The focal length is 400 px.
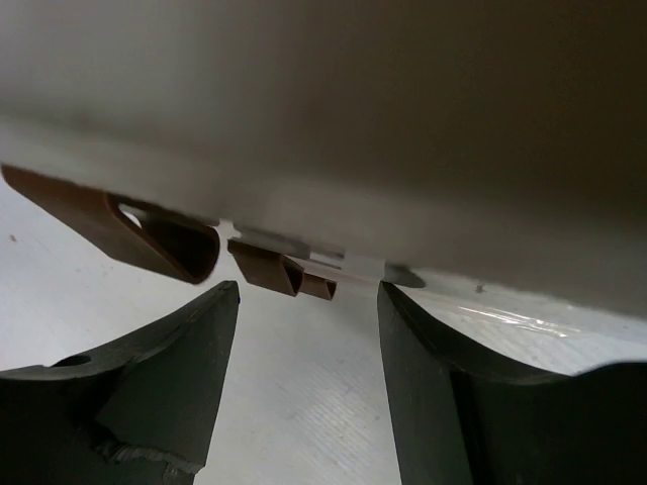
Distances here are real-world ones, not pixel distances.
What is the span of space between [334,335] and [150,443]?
186 mm

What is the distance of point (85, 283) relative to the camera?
0.984 ft

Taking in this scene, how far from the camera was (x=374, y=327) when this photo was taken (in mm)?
251

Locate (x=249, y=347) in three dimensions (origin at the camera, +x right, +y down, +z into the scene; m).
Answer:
(-0.050, 0.066, 0.266)

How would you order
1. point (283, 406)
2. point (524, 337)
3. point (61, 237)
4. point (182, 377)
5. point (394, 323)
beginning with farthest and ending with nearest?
point (61, 237)
point (283, 406)
point (524, 337)
point (394, 323)
point (182, 377)

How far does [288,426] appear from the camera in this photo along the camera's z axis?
25.4cm

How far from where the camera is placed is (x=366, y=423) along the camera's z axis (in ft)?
0.801

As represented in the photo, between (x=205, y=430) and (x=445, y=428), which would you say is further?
(x=205, y=430)

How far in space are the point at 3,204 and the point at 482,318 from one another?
1.251 ft

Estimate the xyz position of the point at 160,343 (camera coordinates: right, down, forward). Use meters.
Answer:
(-0.036, 0.021, 0.087)

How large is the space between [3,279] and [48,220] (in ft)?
0.198

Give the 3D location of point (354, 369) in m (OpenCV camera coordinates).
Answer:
(0.019, 0.076, 0.250)

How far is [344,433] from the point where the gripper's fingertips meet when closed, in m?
0.140

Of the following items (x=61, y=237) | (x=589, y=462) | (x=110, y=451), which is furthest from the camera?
(x=61, y=237)

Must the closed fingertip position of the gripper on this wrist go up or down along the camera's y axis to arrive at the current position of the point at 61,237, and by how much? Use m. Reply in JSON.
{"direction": "up", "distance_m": 0.025}

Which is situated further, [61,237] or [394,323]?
[61,237]

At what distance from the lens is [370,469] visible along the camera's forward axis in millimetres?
240

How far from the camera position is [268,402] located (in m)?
0.259

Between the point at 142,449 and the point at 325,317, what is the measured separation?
19.0cm

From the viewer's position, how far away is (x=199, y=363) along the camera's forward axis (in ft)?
0.342

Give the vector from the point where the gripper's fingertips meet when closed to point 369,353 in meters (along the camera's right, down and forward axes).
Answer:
(0.035, 0.049, 0.100)

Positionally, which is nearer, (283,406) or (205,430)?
(205,430)

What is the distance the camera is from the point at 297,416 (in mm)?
254

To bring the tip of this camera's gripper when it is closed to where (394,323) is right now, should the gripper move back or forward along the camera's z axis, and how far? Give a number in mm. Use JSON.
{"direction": "back", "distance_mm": 33}

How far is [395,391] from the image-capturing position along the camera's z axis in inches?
4.55

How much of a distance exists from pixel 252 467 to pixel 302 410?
0.050 m

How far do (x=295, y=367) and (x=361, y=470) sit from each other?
0.074 m
